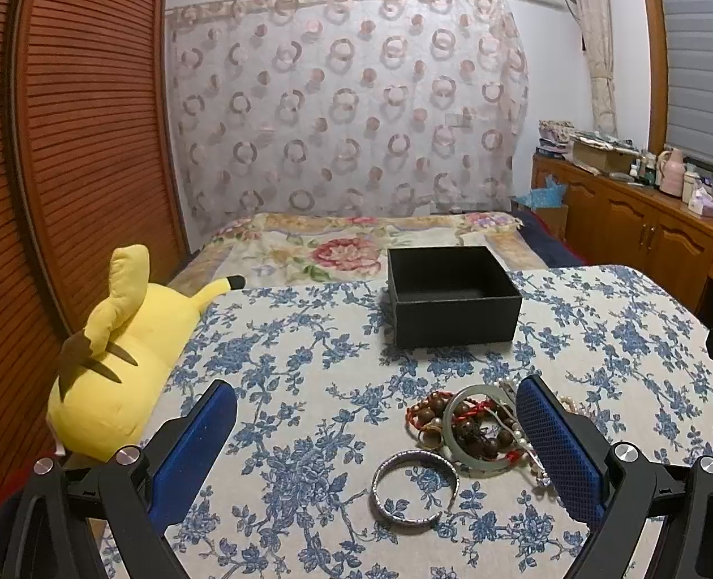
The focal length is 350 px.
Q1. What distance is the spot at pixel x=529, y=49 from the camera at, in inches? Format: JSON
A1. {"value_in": 67.2}

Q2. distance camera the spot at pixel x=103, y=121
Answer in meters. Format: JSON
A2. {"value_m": 0.707}

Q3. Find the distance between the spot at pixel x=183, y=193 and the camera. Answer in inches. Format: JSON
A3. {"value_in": 82.6}

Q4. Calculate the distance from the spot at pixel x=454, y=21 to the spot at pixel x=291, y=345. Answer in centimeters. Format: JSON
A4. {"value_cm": 225.3}

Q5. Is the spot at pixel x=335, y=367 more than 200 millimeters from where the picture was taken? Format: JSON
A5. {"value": true}

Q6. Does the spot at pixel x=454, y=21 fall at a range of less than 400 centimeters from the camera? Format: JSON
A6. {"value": true}

